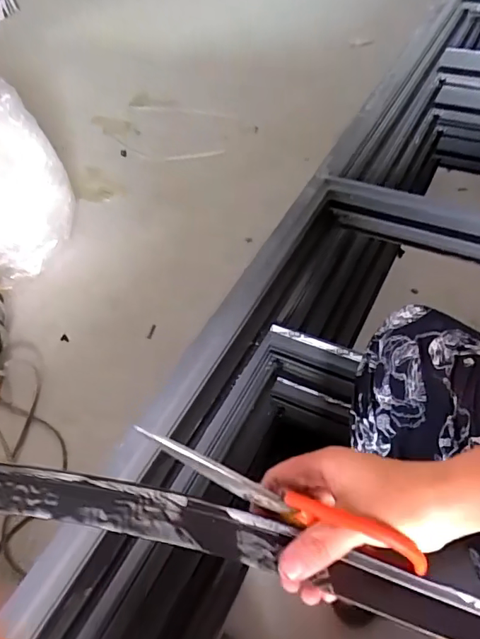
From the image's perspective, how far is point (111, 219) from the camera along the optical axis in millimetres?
1484

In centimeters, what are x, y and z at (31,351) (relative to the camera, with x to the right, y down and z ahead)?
(-53.3, 8.6, 127.0)

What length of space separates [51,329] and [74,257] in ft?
0.743

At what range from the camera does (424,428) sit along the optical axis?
52.9cm

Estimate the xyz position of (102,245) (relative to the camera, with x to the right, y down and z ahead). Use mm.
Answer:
(-388, -207, 1410)

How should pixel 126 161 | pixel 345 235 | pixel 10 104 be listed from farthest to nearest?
pixel 126 161 > pixel 10 104 > pixel 345 235

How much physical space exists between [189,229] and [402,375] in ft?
3.170

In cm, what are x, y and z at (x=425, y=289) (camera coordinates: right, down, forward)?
(46.0, -7.1, 120.8)

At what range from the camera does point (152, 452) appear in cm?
61.3

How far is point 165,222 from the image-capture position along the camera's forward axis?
4.612 ft

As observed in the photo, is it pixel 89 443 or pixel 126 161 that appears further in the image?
pixel 126 161

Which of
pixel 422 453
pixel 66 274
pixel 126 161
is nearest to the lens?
pixel 422 453

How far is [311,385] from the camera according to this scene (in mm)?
810

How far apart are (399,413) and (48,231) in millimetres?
1145

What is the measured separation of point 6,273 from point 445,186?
1.286 metres

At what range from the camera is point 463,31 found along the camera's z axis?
4.513 ft

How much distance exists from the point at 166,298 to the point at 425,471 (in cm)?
106.2

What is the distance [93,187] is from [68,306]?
21.26 inches

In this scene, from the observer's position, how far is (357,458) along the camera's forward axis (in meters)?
0.327

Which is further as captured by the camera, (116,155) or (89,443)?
(116,155)

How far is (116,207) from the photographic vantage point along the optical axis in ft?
5.054

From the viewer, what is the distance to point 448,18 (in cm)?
126.6

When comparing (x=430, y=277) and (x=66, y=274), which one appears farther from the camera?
(x=66, y=274)
